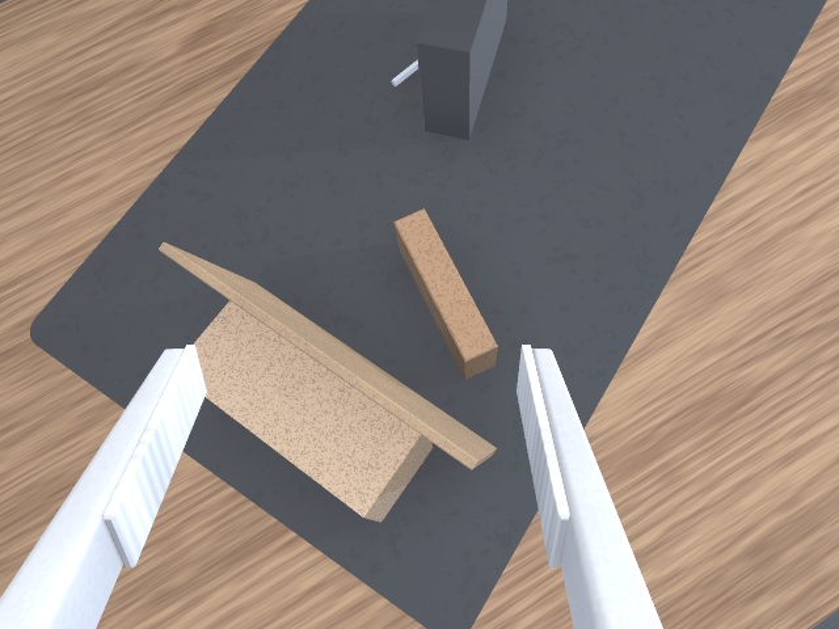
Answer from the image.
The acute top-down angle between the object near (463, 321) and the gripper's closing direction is 65°.
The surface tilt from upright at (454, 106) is 0°.
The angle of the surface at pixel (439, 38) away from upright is 90°.
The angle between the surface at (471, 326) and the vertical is 90°.
